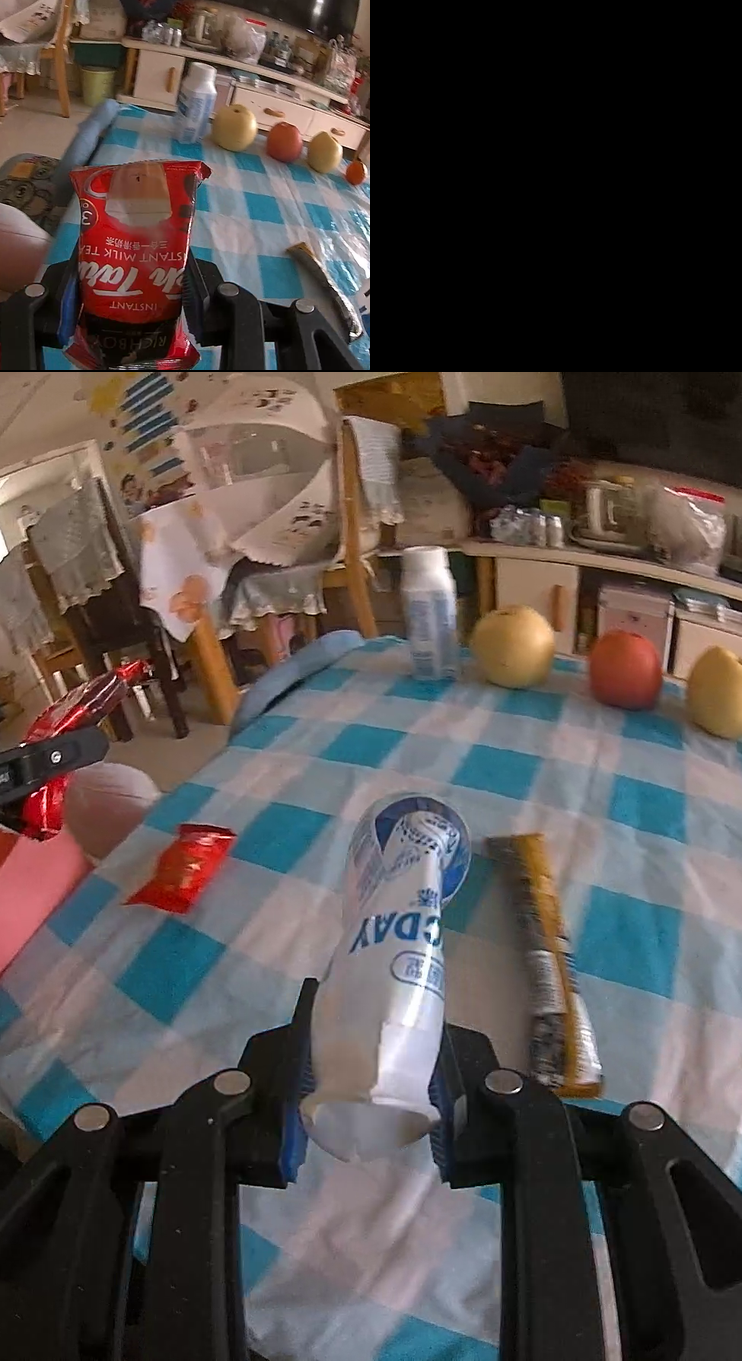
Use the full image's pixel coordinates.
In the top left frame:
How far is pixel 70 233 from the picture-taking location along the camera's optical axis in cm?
24.5

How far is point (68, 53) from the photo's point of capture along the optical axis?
4.114 feet

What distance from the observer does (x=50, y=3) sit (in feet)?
2.738

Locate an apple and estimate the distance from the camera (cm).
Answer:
[284,141], 44.4 cm

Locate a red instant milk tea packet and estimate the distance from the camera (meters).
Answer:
(136, 238), 0.093 meters

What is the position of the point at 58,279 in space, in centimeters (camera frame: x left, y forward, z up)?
(4.3, 7.9, -3.4)

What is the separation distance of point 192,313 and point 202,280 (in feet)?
0.043

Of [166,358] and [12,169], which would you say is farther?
[12,169]

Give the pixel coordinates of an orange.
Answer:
(356, 172)

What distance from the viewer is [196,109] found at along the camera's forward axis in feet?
1.309

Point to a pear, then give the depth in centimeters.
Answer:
[234,122], 42.2 centimeters

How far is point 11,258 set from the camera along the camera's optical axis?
22.2 cm

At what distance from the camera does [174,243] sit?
9.6 centimetres

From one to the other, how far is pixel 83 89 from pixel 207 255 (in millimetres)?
1450

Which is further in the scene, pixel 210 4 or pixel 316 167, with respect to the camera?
pixel 210 4

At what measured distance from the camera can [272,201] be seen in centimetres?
37.0

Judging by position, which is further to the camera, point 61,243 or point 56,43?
point 56,43

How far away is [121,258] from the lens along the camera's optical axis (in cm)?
9.0

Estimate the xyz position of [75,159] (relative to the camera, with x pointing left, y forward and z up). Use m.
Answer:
(0.155, 0.344, 0.037)

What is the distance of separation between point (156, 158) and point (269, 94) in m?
1.239

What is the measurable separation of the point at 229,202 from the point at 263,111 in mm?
1256

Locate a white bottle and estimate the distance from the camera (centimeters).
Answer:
[195, 103], 39.2 centimeters
